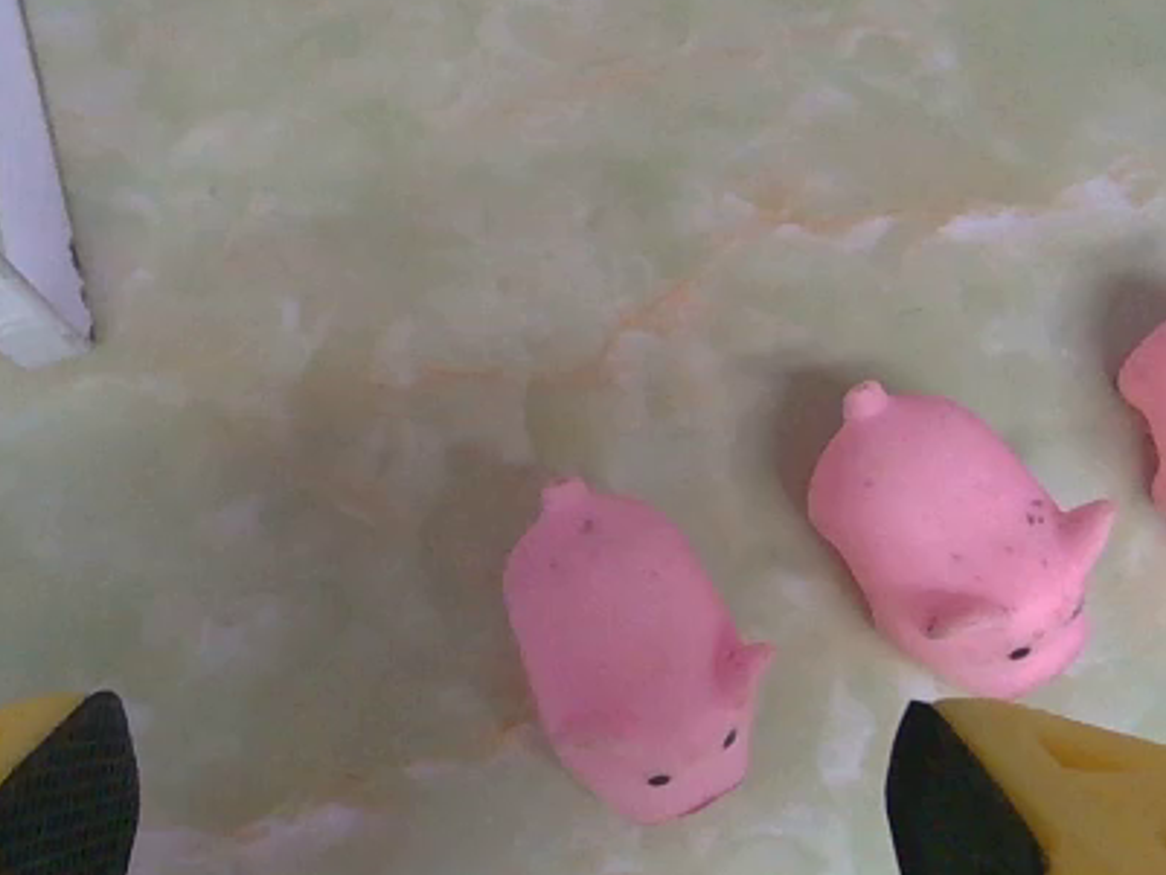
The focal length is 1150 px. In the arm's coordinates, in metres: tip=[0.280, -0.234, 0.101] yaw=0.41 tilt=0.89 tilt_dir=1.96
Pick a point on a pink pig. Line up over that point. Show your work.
Pink pig: at (641, 667)
Spot straight below the gripper: (503, 727)
Offset right in the picture ~ 0.018 m
Offset up in the picture ~ 0.007 m
Picture right, in the arm's axes = (cos(yaw), sin(yaw)) = (cos(0.41), sin(0.41)) = (0.917, 0.399)
Picture up, in the arm's axes = (-sin(yaw), cos(yaw)) = (-0.399, 0.917)
Move = offset right * picture right + offset up * picture up = 0.018 * (0.917, 0.399) + 0.007 * (-0.399, 0.917) = (0.014, 0.014) m
Goal = tip + move = (0.280, -0.234) + (0.014, 0.014) = (0.294, -0.220) m
Distance to move = sqrt(0.014**2 + 0.014**2) = 0.01980 m
Lined up before moving (within 0.02 m)? 0.01980 < 0.02, so yes
